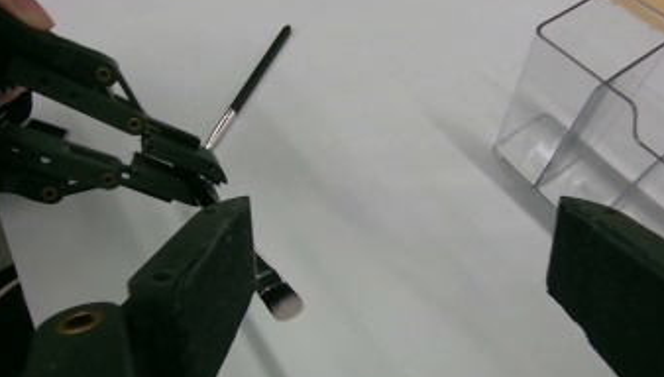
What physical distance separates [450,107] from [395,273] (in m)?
0.138

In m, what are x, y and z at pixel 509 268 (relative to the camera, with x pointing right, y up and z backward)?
(0.107, -0.048, -0.248)

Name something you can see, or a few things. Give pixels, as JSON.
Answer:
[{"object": "clear organiser", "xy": [637, 108]}]

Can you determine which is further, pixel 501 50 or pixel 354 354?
pixel 501 50

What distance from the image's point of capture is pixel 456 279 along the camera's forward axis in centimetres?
24.8

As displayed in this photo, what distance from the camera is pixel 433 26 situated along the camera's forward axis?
363mm

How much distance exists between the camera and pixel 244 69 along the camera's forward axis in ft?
1.162

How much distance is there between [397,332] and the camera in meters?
0.237

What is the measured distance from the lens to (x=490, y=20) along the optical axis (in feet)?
1.183

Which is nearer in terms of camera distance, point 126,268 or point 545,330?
point 545,330

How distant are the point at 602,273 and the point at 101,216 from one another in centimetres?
29.7

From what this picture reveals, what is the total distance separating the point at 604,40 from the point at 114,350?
272 millimetres

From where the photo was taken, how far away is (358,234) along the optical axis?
0.886ft

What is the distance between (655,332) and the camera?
6.3 centimetres

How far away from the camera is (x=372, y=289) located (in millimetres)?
251

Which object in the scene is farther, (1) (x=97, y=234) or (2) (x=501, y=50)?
(2) (x=501, y=50)

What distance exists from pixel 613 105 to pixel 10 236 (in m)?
0.360

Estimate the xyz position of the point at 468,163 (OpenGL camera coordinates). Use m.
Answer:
(0.094, 0.017, -0.289)
